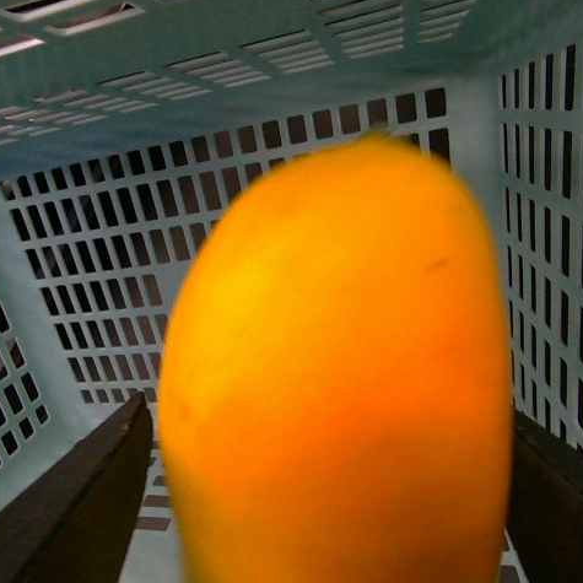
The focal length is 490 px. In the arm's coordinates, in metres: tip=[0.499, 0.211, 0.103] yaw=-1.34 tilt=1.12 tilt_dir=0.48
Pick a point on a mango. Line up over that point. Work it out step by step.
Mango: at (336, 363)
Where the gripper would land: (301, 404)
Offset right in the image ≈ 0.016 m
Offset up in the image ≈ -0.005 m, ignoring height (the point only appears above the landing spot because of the viewpoint)
Image right, in the arm's axes = (cos(yaw), sin(yaw)) = (cos(-1.34), sin(-1.34)) = (0.229, -0.973)
Image up, in the arm's axes = (-sin(yaw), cos(yaw)) = (0.973, 0.229)
Move = offset right × image right + offset up × image up = 0.016 × (0.229, -0.973) + (-0.005) × (0.973, 0.229) = (-0.001, -0.017) m
Target = tip + move = (0.499, 0.211) + (-0.001, -0.017) = (0.498, 0.194) m
Distance to move = √((-0.001)² + (-0.017)²) = 0.017 m
Already lined up (within 0.02 m)? 0.017 < 0.02, so yes
